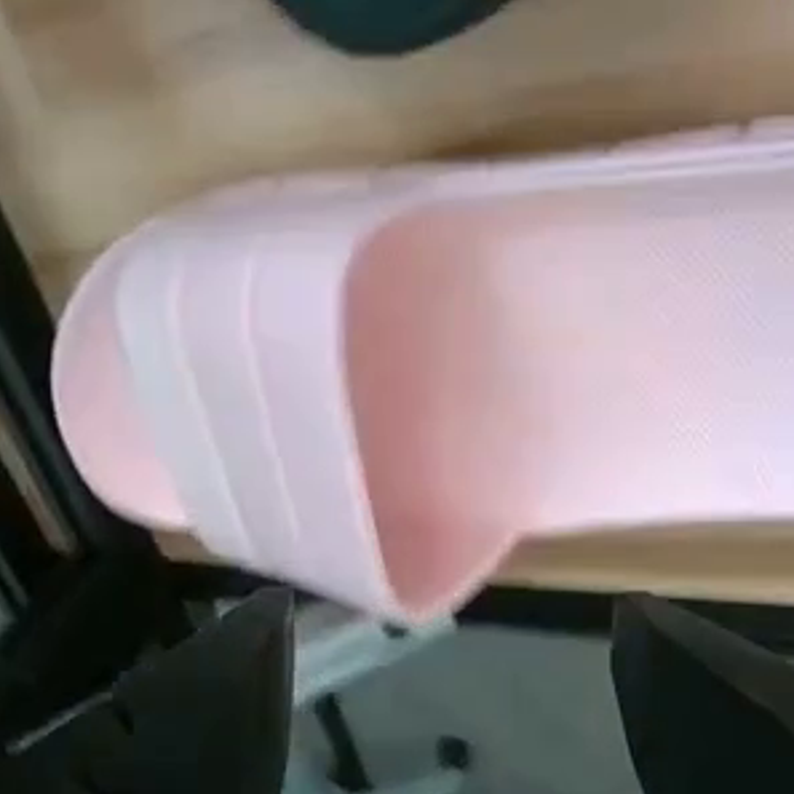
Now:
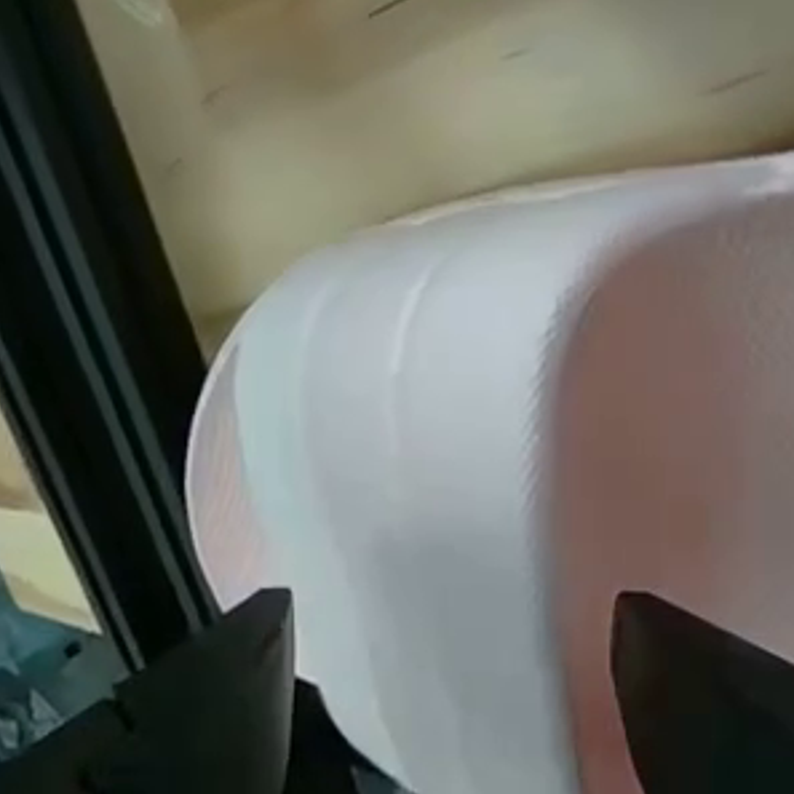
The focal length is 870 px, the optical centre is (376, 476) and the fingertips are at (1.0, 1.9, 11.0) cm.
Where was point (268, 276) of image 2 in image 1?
[108, 232]
